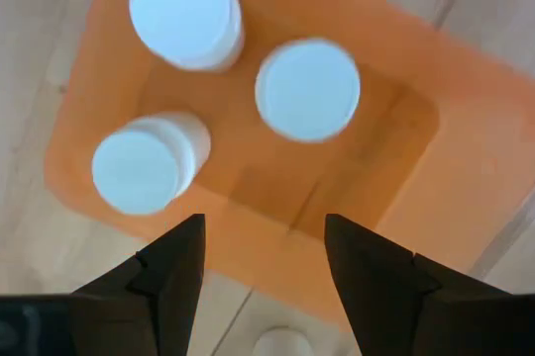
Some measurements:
EE-frame delta to the white bottle at <150, 157> (cm) ... 4.6 left, 1.9 up, 2.4 forward
